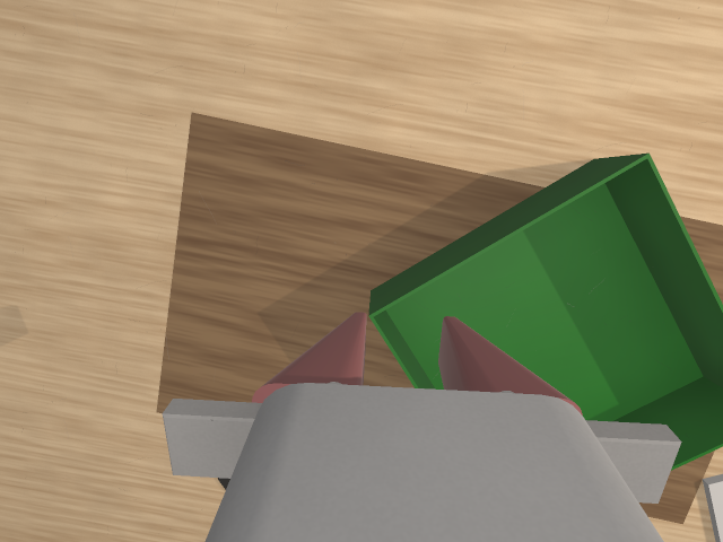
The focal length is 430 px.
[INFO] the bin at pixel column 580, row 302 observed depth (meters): 0.312
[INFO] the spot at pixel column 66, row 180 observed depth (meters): 0.313
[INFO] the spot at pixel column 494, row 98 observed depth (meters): 0.289
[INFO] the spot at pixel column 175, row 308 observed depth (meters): 0.330
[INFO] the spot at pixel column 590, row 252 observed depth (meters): 0.304
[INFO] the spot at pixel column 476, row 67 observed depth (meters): 0.286
